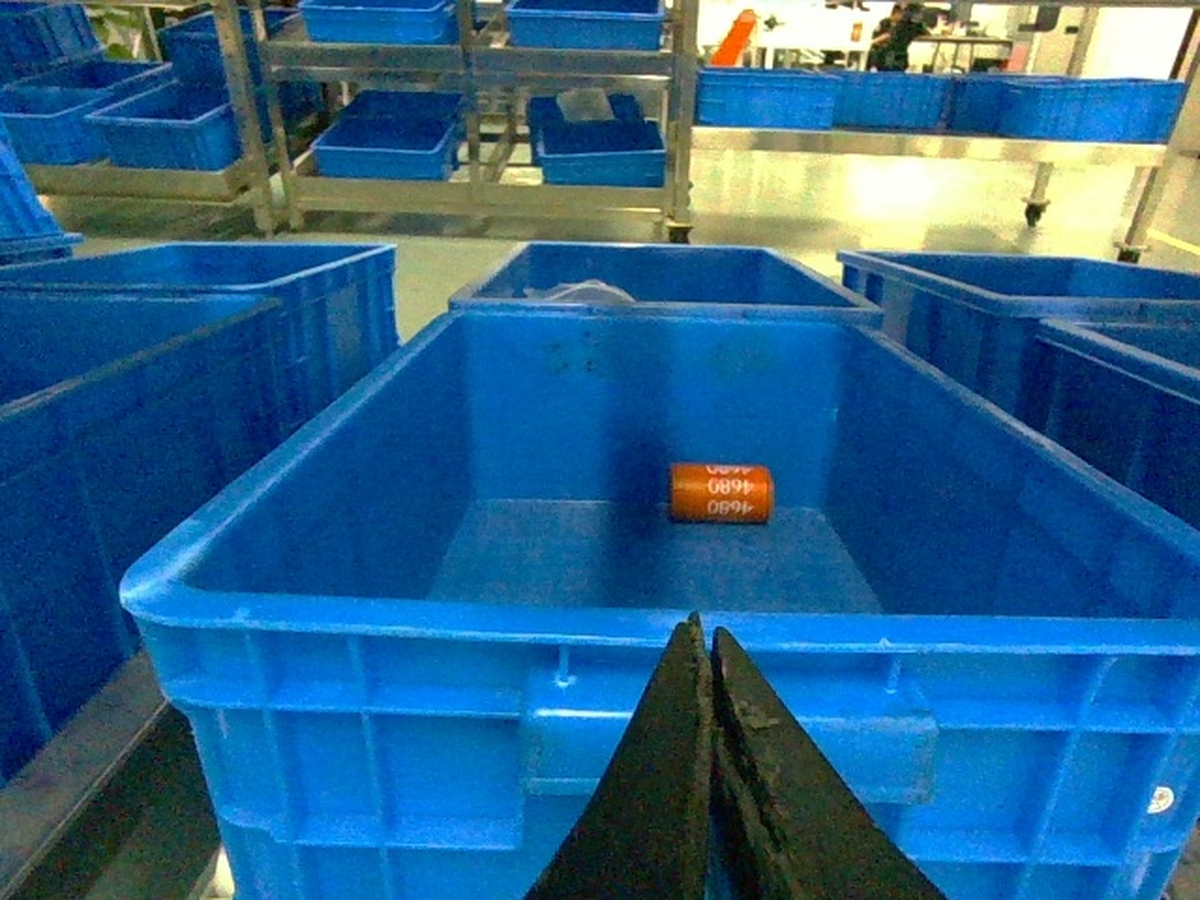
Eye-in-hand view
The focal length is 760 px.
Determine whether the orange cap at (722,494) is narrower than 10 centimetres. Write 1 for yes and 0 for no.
1
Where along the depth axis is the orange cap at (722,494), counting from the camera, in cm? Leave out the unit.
58.1
